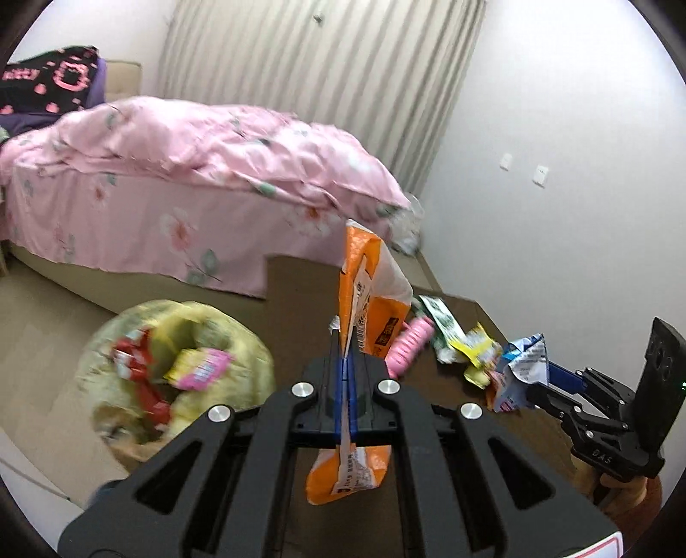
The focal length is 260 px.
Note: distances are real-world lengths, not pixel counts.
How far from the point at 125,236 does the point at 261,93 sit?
1.92 m

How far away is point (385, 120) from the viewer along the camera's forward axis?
1.95 m

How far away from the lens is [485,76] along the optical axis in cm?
131.0

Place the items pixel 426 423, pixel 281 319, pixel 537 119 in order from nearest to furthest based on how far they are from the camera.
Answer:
pixel 426 423 → pixel 281 319 → pixel 537 119

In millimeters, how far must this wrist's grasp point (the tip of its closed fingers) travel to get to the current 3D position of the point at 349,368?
35

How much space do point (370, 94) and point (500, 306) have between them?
1884 mm

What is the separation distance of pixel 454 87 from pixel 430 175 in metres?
0.89

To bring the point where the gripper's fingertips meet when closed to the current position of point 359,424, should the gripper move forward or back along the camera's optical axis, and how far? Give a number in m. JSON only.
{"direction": "back", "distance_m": 0.061}

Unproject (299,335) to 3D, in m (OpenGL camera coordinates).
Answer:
(-0.051, -0.076, -0.322)

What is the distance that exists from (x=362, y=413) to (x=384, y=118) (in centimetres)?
233.8

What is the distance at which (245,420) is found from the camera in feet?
0.23

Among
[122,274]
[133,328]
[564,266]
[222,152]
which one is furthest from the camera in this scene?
[564,266]

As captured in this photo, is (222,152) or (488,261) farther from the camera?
(488,261)

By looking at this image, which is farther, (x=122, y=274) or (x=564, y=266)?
(x=564, y=266)

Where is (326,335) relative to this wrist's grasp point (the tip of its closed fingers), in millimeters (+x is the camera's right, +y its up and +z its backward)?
(-17, -45, -208)

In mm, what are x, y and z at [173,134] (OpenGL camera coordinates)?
(-331, 278, -395)

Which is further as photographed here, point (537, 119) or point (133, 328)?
point (537, 119)

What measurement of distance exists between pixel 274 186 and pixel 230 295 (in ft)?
0.98

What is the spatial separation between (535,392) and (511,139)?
1.49 meters

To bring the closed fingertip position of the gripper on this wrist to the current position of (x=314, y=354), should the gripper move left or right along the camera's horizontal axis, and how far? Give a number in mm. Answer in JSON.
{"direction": "left", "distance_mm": 29}

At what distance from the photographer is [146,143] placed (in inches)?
15.20

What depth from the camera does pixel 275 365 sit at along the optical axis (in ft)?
0.91

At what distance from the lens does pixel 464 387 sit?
1.136 feet

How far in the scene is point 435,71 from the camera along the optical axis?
5.478 feet

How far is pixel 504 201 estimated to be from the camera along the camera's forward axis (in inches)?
44.80

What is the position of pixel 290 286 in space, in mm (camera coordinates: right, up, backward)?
(-75, -19, -399)

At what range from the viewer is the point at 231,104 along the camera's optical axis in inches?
71.37
